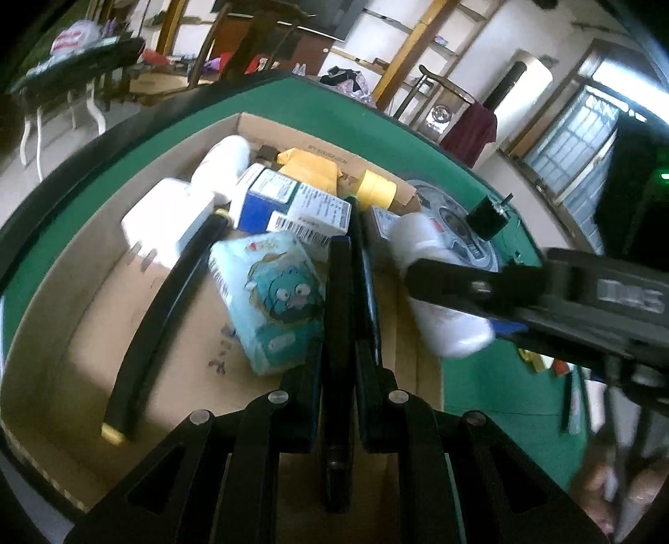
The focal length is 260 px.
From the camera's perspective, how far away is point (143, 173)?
0.364 ft

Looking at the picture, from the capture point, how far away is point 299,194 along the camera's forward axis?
0.15 m

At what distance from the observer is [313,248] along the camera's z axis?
155 mm

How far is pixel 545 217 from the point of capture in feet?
3.71

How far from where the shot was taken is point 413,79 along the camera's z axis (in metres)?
1.46

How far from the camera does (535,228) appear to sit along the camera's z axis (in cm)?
119.5

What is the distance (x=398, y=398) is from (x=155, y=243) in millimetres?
129

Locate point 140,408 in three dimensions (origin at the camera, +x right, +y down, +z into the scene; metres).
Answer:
(-0.086, 0.054, 0.079)

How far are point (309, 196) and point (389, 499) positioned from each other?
18.2 centimetres

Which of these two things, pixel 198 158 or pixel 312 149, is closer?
pixel 198 158

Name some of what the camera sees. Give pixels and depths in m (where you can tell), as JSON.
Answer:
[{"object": "black pen", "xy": [340, 318], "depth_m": 0.112}, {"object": "white adapter", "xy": [167, 217], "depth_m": 0.109}, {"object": "yellow packet", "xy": [310, 167], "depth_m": 0.182}, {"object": "long black bar", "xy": [159, 318], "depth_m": 0.093}, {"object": "box", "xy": [62, 368]}, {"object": "tissue pack", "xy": [271, 301], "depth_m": 0.114}]

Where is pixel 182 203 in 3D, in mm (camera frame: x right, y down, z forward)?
(-84, -44, 118)

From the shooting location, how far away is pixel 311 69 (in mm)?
1467

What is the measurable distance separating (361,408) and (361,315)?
2.19 inches

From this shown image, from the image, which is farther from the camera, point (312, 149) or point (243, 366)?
point (312, 149)

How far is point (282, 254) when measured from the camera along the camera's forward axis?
0.433 ft

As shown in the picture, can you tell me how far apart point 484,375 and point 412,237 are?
0.501 ft

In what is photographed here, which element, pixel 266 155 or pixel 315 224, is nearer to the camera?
pixel 315 224
